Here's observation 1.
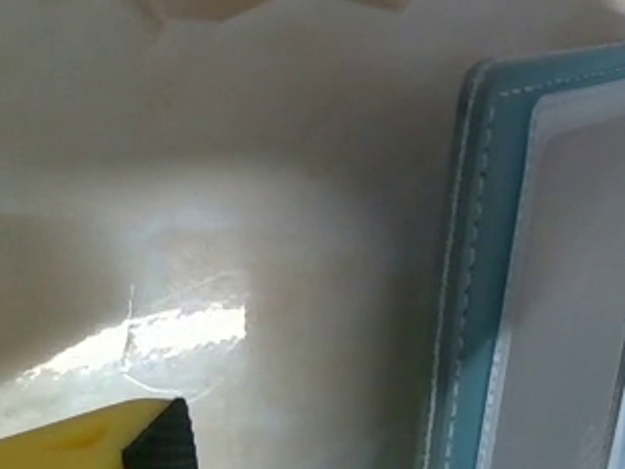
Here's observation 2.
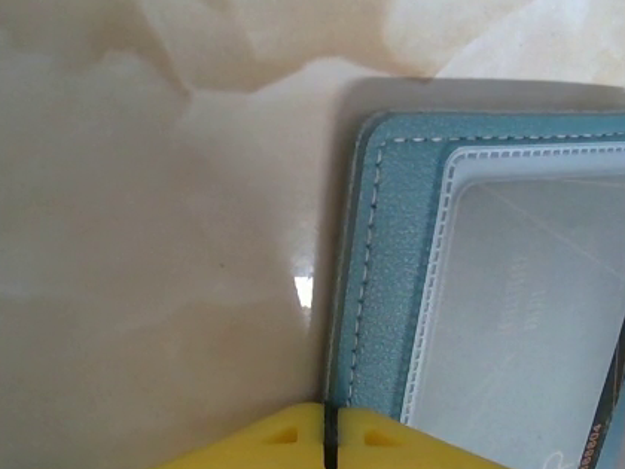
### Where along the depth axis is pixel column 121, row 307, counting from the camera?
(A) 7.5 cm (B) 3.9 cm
(A)

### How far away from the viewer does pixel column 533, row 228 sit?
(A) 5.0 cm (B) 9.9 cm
(B)

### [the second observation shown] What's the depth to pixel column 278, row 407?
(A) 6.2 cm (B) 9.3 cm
(B)

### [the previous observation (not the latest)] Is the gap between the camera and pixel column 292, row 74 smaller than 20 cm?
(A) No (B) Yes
(B)

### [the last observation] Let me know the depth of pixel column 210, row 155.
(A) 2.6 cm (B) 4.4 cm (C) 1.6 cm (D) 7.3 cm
(D)

